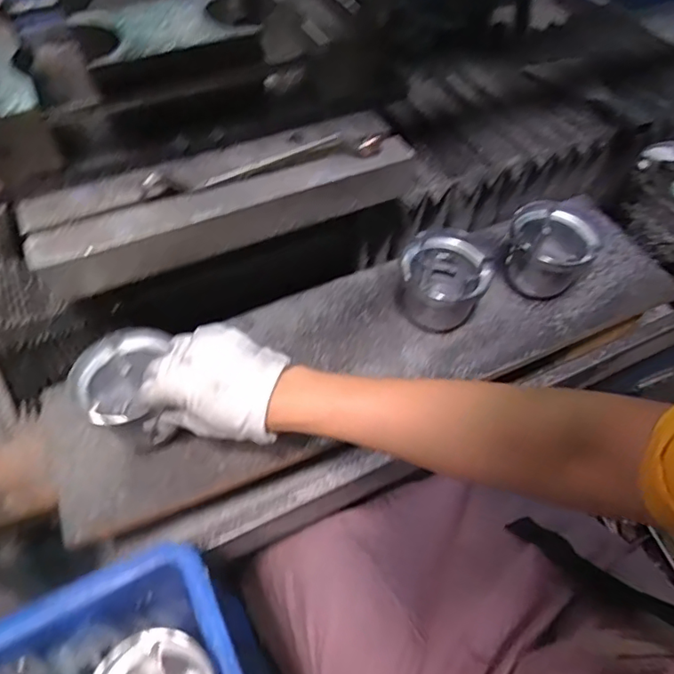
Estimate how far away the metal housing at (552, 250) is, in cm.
60.4
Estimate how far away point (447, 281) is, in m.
0.537
